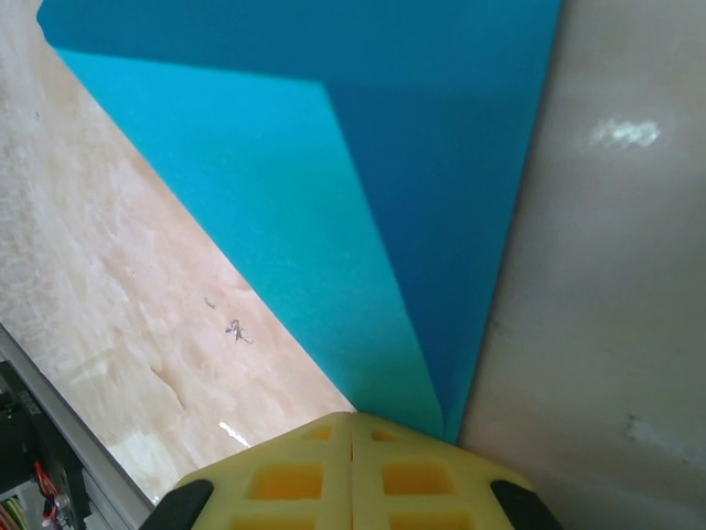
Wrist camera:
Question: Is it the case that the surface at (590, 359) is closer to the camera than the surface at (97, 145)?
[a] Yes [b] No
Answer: [a]

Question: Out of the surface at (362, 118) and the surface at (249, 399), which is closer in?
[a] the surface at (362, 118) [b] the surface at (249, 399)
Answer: [a]

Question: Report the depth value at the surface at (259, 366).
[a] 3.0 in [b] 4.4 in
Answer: [b]

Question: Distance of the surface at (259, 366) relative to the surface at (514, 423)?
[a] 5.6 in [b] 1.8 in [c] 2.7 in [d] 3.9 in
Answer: [c]

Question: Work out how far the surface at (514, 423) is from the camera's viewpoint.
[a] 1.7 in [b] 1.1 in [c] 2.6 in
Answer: [c]

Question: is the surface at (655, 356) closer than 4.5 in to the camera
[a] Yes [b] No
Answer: [a]

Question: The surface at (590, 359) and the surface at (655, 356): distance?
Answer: 0.3 in

